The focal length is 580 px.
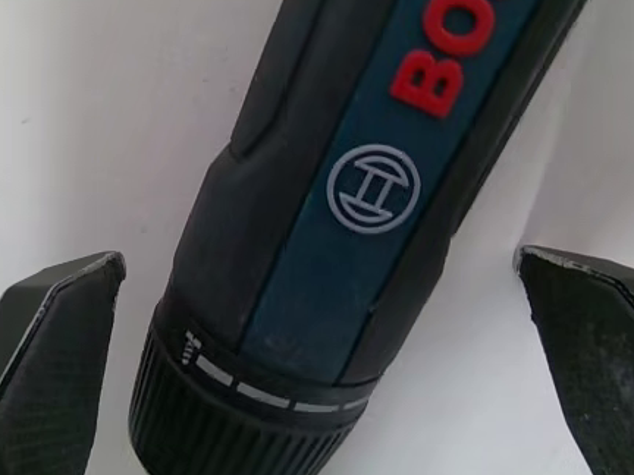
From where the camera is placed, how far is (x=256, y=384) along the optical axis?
0.087 metres

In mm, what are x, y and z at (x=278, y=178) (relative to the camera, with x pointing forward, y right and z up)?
(78, -5, 8)

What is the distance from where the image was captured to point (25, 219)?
0.120 metres

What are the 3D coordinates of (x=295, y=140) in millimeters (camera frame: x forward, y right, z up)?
(75, -3, 13)

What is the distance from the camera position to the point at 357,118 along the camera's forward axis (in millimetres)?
72

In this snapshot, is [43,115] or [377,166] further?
[43,115]

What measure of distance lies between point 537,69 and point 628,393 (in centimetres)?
4.3

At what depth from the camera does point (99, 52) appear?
0.103 m

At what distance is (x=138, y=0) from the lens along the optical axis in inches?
3.86

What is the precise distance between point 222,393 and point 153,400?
0.053 ft

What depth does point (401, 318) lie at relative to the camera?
8.7 cm

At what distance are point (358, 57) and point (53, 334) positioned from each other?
0.169 ft

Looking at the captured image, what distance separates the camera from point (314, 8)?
0.237 ft

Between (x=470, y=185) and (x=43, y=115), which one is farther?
(x=43, y=115)

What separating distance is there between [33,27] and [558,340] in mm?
107

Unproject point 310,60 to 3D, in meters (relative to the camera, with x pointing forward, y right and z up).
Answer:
(0.073, -0.001, 0.022)

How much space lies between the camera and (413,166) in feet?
0.246

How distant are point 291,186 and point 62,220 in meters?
0.064

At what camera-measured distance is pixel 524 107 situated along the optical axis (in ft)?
0.254

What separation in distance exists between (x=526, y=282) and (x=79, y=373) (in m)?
0.074
